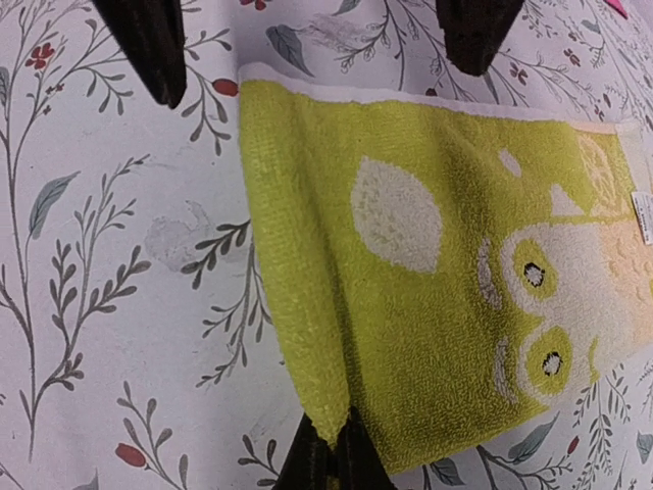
Operator: Compute the depth of the surface at 572,326 in camera coordinates. In inches, please. Round it. Leave out the unit.
Robot: 5
Operator: Compute the depth of the surface at 586,401 in camera coordinates. In inches, please. Round it. Leave out the unit.
Robot: 5
Operator: Compute the depth of the surface at 561,471 in camera coordinates. In inches, please. Round it. Leave out the unit.
Robot: 4
Operator: Compute the depth of the surface at 158,179 in camera coordinates. In inches, please. Round it. Leave out the unit.
Robot: 4
Operator: Compute the depth of the surface at 323,191 in camera coordinates. In inches, please. Round it. Leave out the unit.
Robot: 4
Operator: Compute the depth of the surface at 85,74 in camera coordinates. In inches, please. Round it. Leave out the unit.
Robot: 4
Operator: Distance of the surface at 307,286 relative to the surface at 561,471, in inches? Round it. Leave out the unit.
Robot: 6
Operator: From the camera, how far is the surface at 307,286, in inches? Round it. Leave out the unit.
Robot: 4
